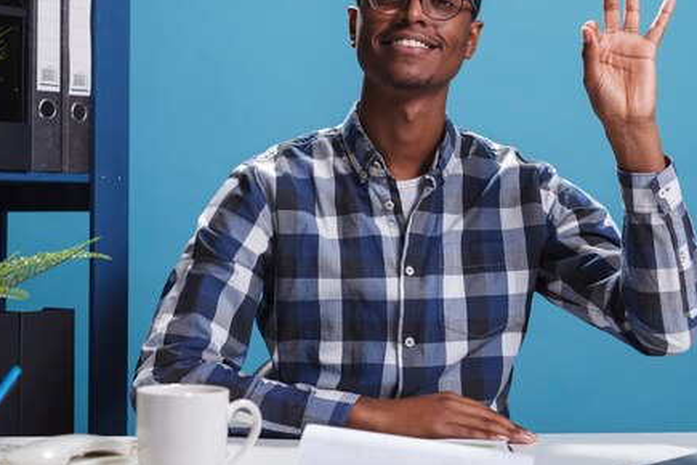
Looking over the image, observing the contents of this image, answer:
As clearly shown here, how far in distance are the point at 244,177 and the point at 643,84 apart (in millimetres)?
623

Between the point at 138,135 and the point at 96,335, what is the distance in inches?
37.3

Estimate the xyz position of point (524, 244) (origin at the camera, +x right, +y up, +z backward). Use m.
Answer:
(0.28, -0.02, -2.02)

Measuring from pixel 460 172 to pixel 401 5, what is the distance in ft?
0.92

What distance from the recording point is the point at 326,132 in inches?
81.4

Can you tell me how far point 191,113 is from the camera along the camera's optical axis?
3043 mm

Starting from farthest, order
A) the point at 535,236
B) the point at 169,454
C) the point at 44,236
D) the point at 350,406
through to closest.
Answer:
the point at 44,236 > the point at 535,236 > the point at 350,406 > the point at 169,454

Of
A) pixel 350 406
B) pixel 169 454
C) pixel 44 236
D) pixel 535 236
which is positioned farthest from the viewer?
pixel 44 236

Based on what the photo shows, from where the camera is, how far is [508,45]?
10.7 feet

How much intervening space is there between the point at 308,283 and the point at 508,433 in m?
0.51

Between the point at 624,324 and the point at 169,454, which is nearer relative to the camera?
the point at 169,454

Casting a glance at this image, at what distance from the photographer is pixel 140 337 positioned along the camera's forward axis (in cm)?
305

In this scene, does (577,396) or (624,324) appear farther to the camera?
(577,396)

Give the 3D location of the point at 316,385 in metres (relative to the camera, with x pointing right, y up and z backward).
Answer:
(-0.05, -0.23, -1.95)

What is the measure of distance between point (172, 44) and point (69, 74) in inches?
33.9

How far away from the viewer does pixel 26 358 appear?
208cm

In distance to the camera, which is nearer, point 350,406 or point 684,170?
point 350,406

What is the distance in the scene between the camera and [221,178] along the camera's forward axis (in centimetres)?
307

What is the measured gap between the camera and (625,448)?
4.63 feet

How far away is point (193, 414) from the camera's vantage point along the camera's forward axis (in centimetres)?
107

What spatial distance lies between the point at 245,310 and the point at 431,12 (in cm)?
55

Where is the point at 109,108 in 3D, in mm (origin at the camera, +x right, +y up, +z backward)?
(-410, 213, -2197)

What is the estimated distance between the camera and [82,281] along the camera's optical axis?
2964 millimetres
